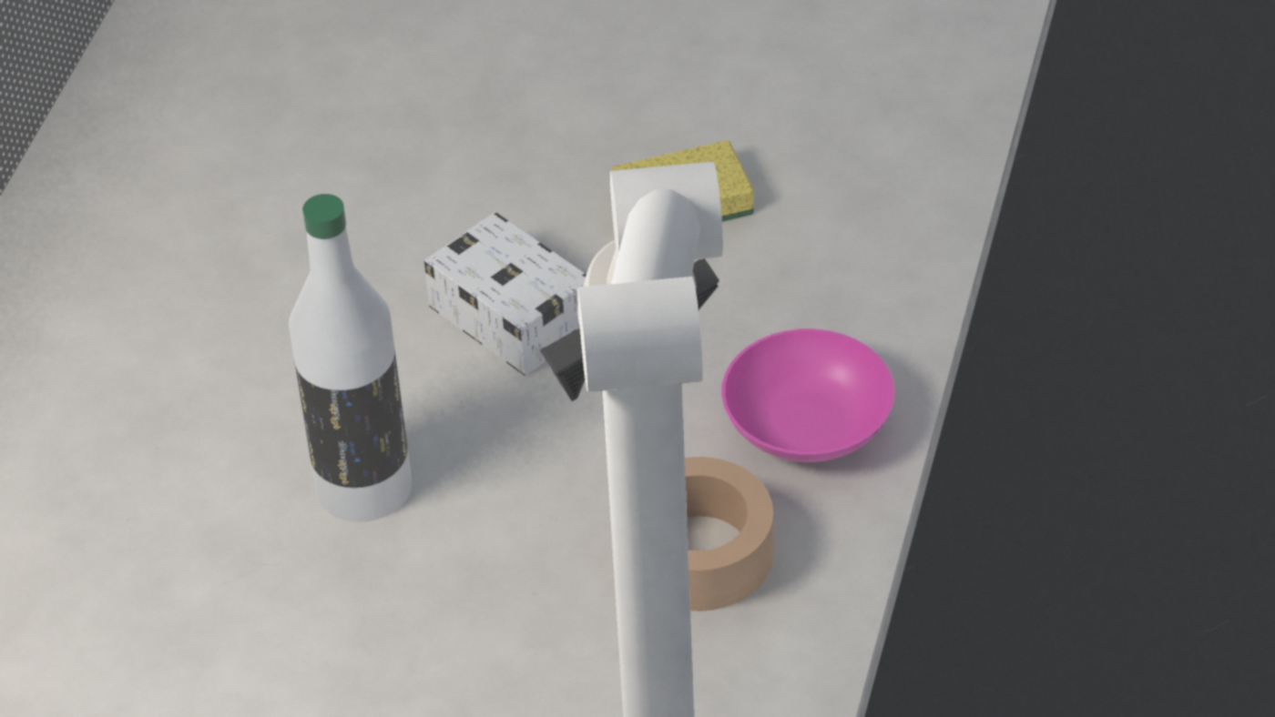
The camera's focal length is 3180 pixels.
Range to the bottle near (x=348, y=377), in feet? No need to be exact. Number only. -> 8
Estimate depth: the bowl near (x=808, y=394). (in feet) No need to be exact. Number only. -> 8
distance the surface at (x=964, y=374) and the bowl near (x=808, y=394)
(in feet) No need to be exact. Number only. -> 3
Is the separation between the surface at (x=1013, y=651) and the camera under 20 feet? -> Yes
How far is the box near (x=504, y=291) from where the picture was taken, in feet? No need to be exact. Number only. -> 8
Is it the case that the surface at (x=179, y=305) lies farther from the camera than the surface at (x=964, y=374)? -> No
